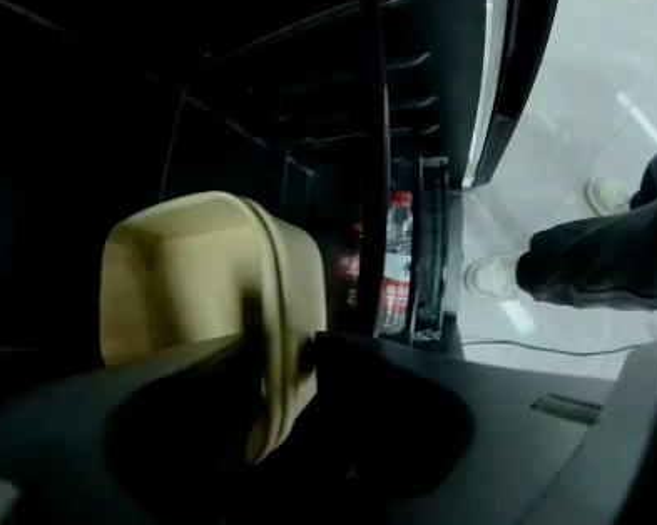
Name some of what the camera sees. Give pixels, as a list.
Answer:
- pale yellow plastic container (183, 283)
- red-labelled clear bottle (397, 266)

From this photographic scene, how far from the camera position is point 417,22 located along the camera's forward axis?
13.9cm

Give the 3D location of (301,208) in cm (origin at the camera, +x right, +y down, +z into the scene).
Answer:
(-4.9, -10.1, 46.1)

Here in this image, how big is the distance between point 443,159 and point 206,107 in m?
0.390

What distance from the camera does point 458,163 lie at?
0.428 meters

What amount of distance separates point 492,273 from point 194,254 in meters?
0.670

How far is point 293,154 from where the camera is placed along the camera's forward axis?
0.405 m

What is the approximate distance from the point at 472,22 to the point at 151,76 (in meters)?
0.307

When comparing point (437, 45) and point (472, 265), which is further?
point (472, 265)

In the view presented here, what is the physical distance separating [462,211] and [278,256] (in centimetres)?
62.9

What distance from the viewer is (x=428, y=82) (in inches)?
8.36

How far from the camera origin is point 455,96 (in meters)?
0.232

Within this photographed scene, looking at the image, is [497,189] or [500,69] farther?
[497,189]

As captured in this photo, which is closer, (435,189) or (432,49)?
(432,49)

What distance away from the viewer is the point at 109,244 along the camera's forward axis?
13.3cm

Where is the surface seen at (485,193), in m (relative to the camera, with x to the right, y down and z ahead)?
(0.415, -0.164, 0.606)

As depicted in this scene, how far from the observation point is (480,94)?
233 mm

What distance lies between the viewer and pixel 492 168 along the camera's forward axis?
48.2 centimetres
